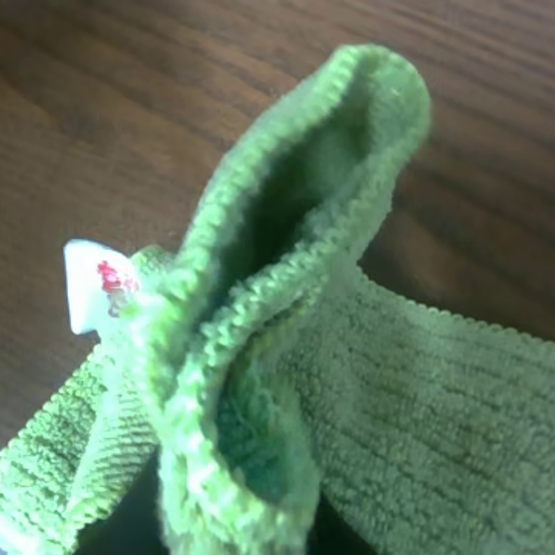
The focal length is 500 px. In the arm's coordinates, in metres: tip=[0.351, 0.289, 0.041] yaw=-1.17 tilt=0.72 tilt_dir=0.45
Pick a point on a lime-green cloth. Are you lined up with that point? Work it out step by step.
Lime-green cloth: pixel (307, 386)
Going straight down, the gripper lands at: (223, 448)
Gap right in the image ≈ 0.023 m
Gap up in the image ≈ 0.015 m
Image right, in the arm's axes = (cos(yaw), sin(yaw)) = (cos(-1.17), sin(-1.17)) = (0.390, -0.921)
Image up, in the arm's axes = (-sin(yaw), cos(yaw)) = (0.921, 0.390)
Move = gap right · image right + gap up · image up = 0.023 · (0.390, -0.921) + 0.015 · (0.921, 0.390) = (0.023, -0.015) m
New position = tip + move = (0.351, 0.289) + (0.023, -0.015) = (0.374, 0.274) m
Distance to move = √(0.023² + (-0.015)²) = 0.027 m
Lined up (within 0.02 m)? 0.027 ≥ 0.02, so no
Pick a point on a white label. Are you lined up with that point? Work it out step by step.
White label: pixel (102, 276)
Going straight down, the gripper lands at: (223, 448)
Gap right in the image ≈ -0.035 m
Gap up in the image ≈ 0.048 m
Image right, in the arm's axes = (cos(yaw), sin(yaw)) = (cos(-1.17), sin(-1.17)) = (0.390, -0.921)
Image up, in the arm's axes = (-sin(yaw), cos(yaw)) = (0.921, 0.390)
Move = gap right · image right + gap up · image up = -0.035 · (0.390, -0.921) + 0.048 · (0.921, 0.390) = (0.031, 0.051) m
New position = tip + move = (0.351, 0.289) + (0.031, 0.051) = (0.382, 0.340) m
Distance to move = √(0.031² + 0.051²) = 0.060 m
Lined up (within 0.02 m)? 0.060 ≥ 0.02, so no
